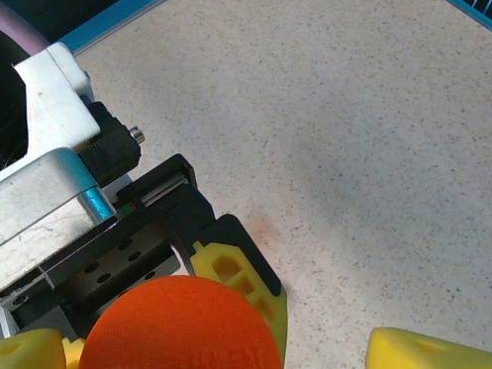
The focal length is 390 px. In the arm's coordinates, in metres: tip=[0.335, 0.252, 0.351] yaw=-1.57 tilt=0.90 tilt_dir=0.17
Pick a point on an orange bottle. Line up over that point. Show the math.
Orange bottle: at (178, 368)
Where the gripper would land: (214, 347)
Offset right in the image ≈ -0.008 m
Offset up in the image ≈ -0.005 m
Image right, in the arm's axes = (cos(yaw), sin(yaw)) = (cos(-1.57), sin(-1.57)) = (0.001, -1.000)
Image up, in the arm's axes = (-sin(yaw), cos(yaw)) = (1.000, 0.001)
Move = offset right × image right + offset up × image up = -0.008 × (0.001, -1.000) + (-0.005) × (1.000, 0.001) = (-0.005, 0.008) m
Goal = tip + move = (0.335, 0.252) + (-0.005, 0.008) = (0.330, 0.260) m
Distance to move = √((-0.005)² + 0.008²) = 0.009 m
Lined up before moving (within 0.02 m)? 0.009 < 0.02, so yes
